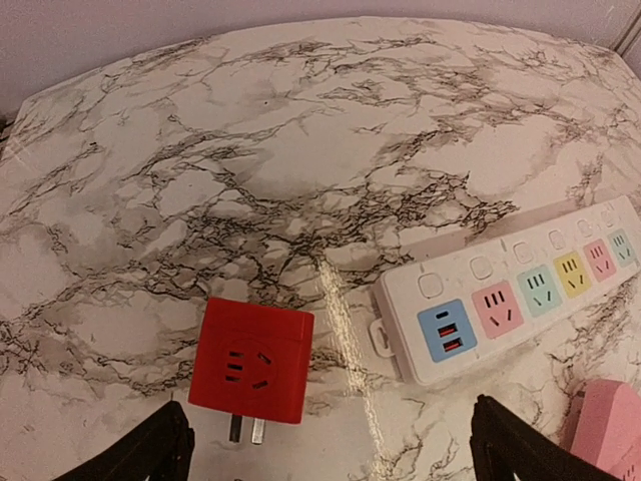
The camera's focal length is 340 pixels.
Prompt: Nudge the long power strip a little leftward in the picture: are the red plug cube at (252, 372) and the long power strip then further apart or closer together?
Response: closer together

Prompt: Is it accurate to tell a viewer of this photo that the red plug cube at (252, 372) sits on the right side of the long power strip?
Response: no

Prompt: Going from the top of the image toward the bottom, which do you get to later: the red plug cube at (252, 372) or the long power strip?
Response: the red plug cube

